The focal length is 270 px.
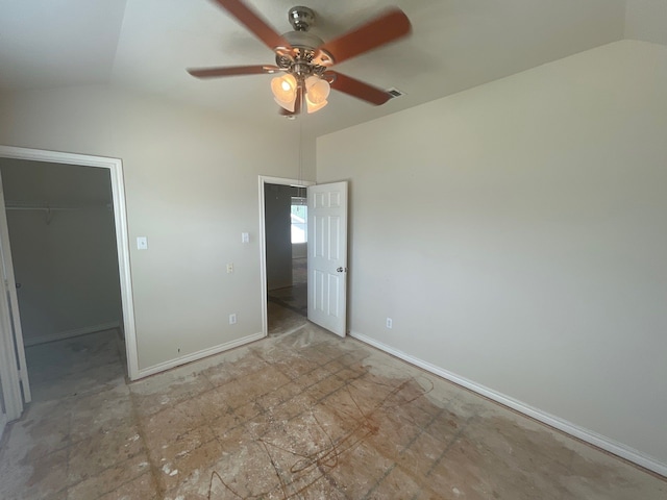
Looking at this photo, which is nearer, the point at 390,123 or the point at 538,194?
the point at 538,194

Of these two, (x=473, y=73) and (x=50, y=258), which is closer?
(x=473, y=73)

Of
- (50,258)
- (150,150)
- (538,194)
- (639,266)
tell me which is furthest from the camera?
(50,258)

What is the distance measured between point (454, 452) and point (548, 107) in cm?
251

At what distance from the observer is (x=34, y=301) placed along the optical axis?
319 cm

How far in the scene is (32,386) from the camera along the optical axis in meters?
2.43

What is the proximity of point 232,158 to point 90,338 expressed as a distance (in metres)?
2.96

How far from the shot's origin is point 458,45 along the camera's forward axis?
5.50 ft

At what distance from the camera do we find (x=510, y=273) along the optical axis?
218 centimetres

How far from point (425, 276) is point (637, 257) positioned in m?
1.44

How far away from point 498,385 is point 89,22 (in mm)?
3713

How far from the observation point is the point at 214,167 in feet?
9.51

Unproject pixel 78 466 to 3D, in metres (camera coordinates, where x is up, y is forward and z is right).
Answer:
(-1.36, 1.68, -1.61)

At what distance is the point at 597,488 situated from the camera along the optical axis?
5.16 feet

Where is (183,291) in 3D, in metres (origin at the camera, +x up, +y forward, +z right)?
(-0.43, 2.80, -1.58)

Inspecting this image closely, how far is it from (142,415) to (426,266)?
2787 millimetres

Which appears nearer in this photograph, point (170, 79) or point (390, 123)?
point (170, 79)

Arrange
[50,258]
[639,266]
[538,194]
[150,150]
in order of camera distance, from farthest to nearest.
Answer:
[50,258]
[150,150]
[538,194]
[639,266]

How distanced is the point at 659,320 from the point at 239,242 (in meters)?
3.51

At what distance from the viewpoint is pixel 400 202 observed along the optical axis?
2.87 m

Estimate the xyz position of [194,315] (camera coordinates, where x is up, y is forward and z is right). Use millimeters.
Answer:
(-710, 2895, -1516)

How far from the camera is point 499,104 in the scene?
2.13 meters

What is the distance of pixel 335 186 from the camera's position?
3.34 metres
